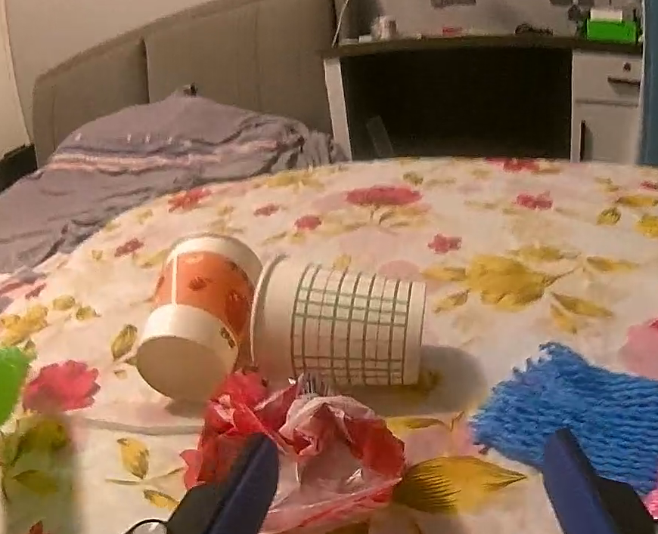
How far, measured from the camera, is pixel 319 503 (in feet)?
0.473

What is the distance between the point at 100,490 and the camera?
20.0 centimetres

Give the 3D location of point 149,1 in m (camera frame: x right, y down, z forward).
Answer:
(-0.919, -1.302, 1.903)

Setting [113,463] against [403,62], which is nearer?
[113,463]

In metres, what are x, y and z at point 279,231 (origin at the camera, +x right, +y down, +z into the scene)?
(-0.048, -0.034, 0.449)

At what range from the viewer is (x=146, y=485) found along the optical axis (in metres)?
0.200

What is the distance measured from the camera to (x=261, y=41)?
5.346 ft

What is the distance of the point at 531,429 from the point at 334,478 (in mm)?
90

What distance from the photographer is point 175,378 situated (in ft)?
0.780

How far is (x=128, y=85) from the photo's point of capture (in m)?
1.899

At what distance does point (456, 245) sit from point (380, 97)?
1362mm

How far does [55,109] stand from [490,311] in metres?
2.525

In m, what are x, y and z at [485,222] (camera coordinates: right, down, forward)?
(0.135, -0.041, 0.391)

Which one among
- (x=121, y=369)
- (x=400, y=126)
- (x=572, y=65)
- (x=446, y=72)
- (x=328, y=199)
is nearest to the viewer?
(x=121, y=369)

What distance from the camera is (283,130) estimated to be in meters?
1.491

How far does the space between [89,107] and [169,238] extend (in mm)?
1945

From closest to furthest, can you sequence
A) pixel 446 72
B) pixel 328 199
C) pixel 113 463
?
pixel 113 463
pixel 328 199
pixel 446 72

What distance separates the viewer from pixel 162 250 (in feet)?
1.541

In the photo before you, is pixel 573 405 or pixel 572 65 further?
pixel 572 65

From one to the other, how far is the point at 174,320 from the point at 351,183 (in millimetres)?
354

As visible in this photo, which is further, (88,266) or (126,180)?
(126,180)

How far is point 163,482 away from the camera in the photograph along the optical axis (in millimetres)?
201

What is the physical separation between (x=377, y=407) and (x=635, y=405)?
125 mm
